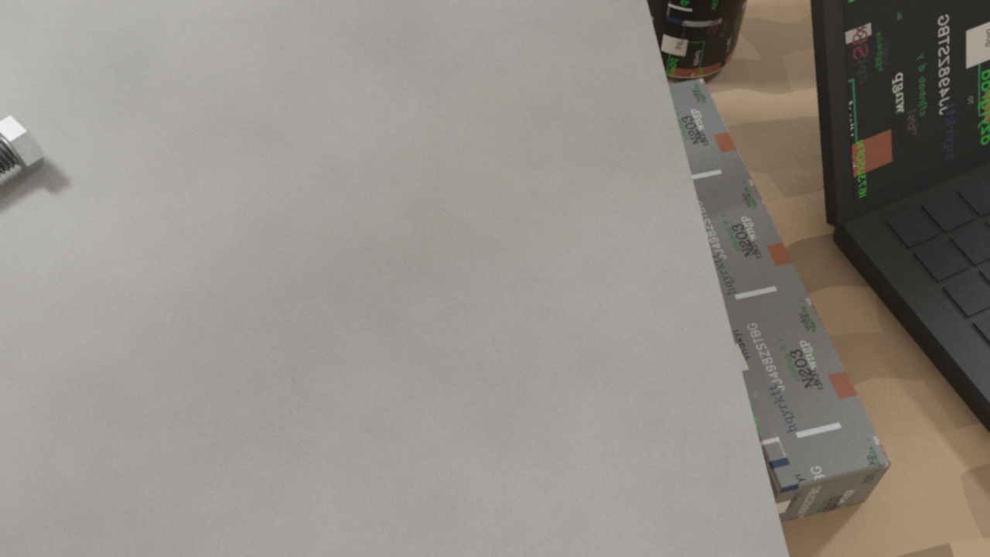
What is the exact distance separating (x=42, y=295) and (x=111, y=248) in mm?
19

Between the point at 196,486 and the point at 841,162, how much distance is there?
1.053 ft

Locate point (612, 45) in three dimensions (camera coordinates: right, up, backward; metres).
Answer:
(0.032, 0.063, -0.293)

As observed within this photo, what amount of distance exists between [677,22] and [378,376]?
0.316 metres

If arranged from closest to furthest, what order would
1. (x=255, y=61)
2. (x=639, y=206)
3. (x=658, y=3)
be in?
(x=639, y=206) → (x=255, y=61) → (x=658, y=3)

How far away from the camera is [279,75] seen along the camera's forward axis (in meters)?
0.287

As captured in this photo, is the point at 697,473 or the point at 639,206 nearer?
the point at 697,473

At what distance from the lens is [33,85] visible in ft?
0.938

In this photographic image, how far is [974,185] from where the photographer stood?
47.6cm

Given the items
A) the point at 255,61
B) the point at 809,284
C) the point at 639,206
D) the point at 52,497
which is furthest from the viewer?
the point at 809,284

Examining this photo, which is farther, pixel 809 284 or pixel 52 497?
pixel 809 284

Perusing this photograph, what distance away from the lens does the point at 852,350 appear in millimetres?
445

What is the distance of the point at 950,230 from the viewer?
0.463 meters

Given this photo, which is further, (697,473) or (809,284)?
(809,284)

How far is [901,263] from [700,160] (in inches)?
3.70

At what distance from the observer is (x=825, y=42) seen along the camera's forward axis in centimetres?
42.5

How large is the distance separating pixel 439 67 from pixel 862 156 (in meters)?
0.236

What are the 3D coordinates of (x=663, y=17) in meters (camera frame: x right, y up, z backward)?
(0.078, 0.120, -0.500)

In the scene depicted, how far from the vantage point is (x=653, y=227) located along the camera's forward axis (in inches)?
10.18

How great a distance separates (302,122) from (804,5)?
0.364 meters

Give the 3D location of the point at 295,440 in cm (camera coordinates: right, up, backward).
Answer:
(-4.2, -3.4, -22.8)

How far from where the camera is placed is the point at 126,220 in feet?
0.855

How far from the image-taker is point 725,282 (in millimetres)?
421
